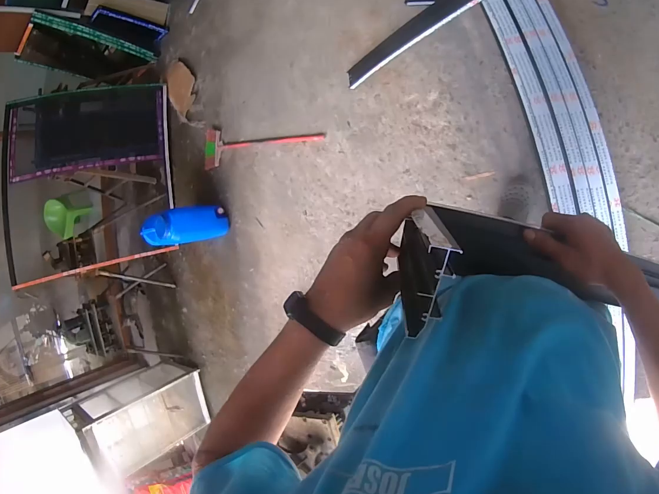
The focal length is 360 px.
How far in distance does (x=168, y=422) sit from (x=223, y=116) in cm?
208.7

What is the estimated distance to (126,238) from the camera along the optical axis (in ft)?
8.717

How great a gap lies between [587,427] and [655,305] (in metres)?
0.200

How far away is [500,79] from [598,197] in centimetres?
57.8

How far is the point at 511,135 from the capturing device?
1178mm

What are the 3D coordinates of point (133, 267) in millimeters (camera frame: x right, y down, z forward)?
(-1579, 118, 2601)

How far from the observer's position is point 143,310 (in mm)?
2659

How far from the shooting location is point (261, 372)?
1.179 feet

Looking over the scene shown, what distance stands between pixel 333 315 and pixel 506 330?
0.164m

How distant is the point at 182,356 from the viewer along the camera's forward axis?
2.480m

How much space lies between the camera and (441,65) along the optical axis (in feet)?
4.289

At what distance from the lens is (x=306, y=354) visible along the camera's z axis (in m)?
0.355

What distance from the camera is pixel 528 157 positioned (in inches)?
44.85

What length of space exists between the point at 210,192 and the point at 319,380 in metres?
1.241

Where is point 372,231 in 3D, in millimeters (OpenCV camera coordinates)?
(43, -16, 365)

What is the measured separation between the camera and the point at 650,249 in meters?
0.951

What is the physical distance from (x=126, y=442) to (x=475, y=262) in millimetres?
2364

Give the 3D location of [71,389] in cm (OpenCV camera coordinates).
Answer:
(-200.2, 98.4, 208.0)
